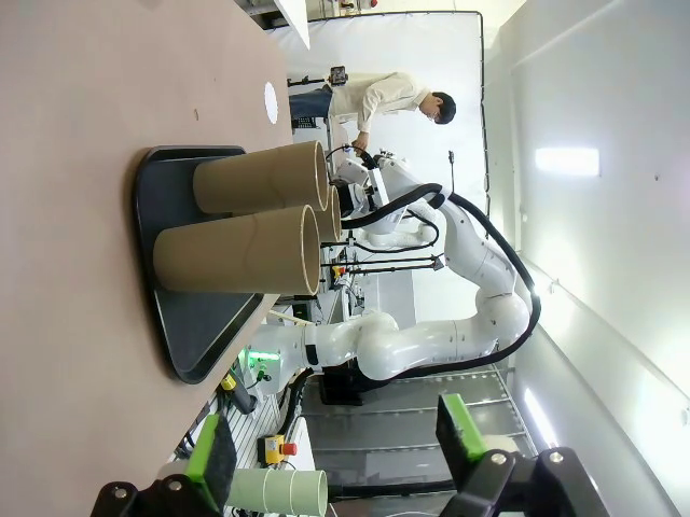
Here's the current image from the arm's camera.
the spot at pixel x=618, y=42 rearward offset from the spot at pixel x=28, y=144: 1.59 meters.
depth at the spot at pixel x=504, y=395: 3.51 meters.
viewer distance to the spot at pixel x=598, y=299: 2.35 meters.
